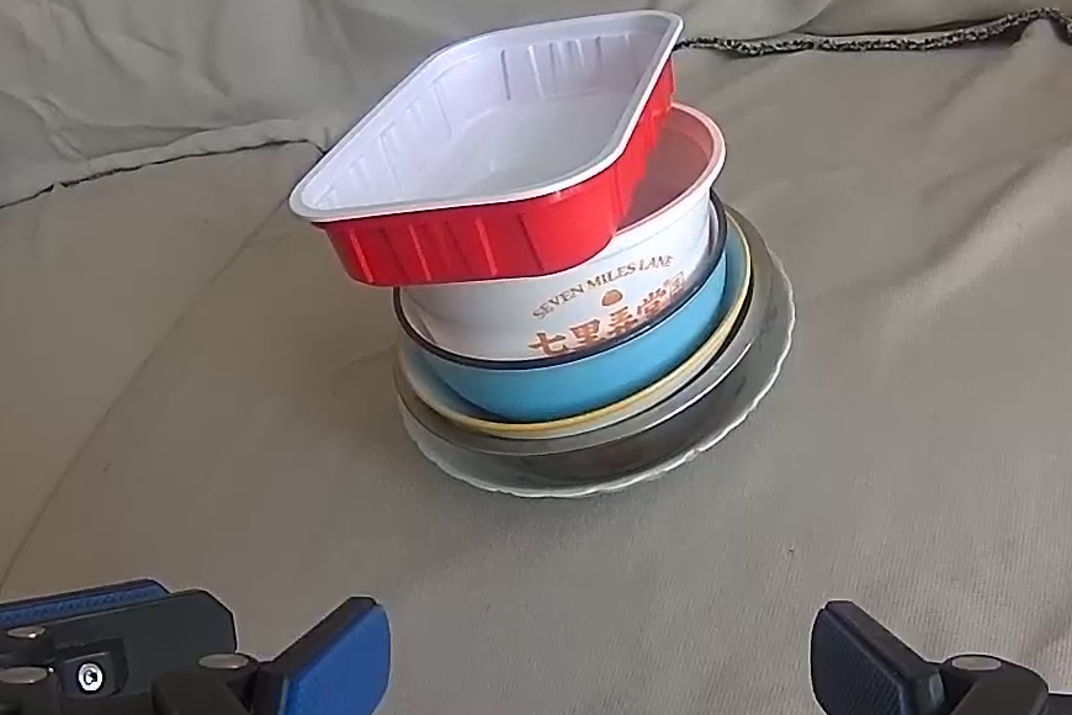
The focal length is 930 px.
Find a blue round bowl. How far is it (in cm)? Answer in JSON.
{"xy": [569, 386], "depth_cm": 33.7}
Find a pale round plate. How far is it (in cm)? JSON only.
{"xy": [412, 364], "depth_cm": 37.1}
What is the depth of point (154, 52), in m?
0.90
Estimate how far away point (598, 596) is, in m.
0.37
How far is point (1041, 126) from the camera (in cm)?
50.8
